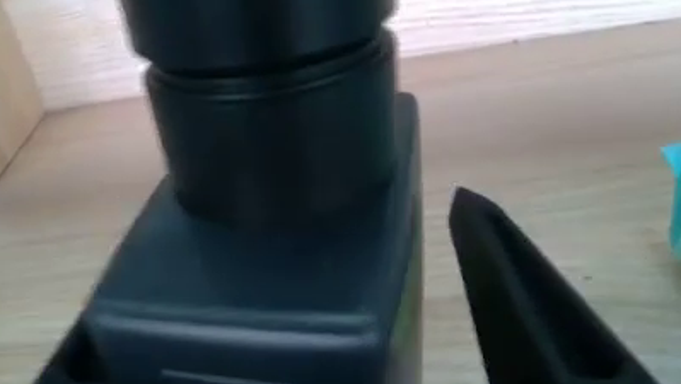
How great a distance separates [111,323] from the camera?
6.0 cm

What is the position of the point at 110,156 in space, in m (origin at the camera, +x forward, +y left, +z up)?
(0.308, 0.132, 0.021)

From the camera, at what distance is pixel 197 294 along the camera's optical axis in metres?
0.062

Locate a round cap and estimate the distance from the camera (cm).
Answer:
(250, 31), 5.9 cm

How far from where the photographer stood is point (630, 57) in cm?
34.0

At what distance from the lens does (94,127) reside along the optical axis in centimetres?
33.8

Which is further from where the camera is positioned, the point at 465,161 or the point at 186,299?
the point at 465,161

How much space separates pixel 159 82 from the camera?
6.5 cm

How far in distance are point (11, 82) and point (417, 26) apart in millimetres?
259

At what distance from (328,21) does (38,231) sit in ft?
0.806

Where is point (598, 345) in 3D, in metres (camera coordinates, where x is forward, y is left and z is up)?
(0.083, -0.037, -0.023)

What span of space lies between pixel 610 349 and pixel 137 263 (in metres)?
0.067

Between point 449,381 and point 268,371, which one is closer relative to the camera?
point 268,371

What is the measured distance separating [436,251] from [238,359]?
16.6 centimetres

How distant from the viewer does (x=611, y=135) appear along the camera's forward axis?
0.275m

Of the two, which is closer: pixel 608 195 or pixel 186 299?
pixel 186 299

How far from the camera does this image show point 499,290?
3.84 inches

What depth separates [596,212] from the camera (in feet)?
0.756
